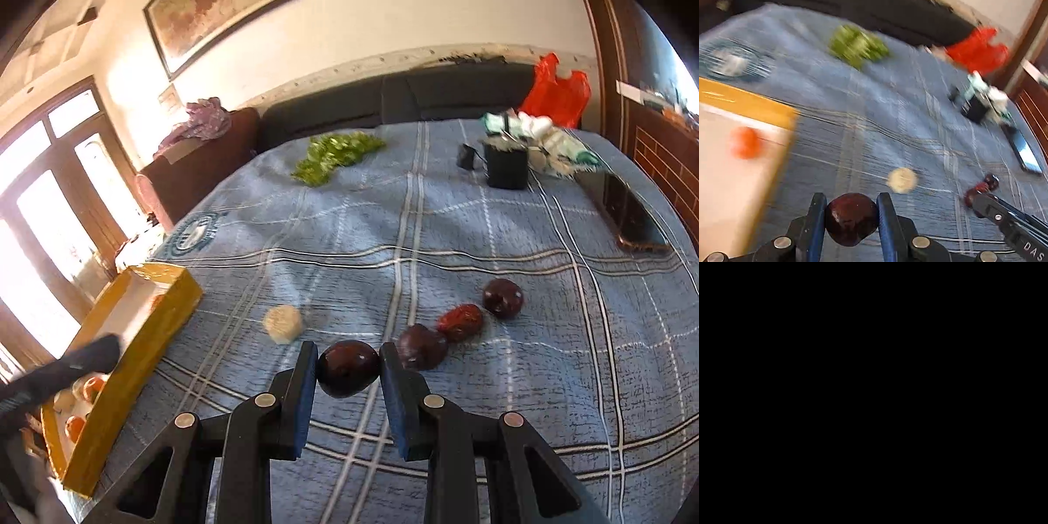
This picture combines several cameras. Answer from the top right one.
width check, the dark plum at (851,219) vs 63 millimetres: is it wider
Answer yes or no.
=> no
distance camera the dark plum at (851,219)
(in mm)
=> about 104 millimetres
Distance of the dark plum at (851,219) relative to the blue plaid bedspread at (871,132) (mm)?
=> about 213 millimetres
